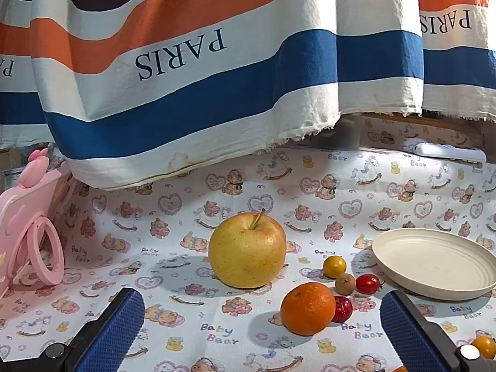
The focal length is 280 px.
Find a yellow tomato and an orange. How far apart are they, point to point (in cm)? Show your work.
Yellow tomato: pixel (335, 266), depth ≈ 31.9 cm
Orange: pixel (307, 307), depth ≈ 22.0 cm
Offset in the image plane ≈ 5.1 cm
Depth offset = 31.9 − 22.0 = 9.9 cm
Total distance = √(offset in the image plane² + depth offset²) = √(5.1² + 9.9²) = 11.1 cm
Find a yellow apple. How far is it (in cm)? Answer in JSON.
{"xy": [247, 250], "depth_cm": 28.4}
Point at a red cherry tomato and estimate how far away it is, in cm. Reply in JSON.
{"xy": [343, 309], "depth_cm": 24.4}
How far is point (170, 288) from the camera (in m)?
0.305
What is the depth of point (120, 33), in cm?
28.9
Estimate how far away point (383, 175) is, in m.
0.377
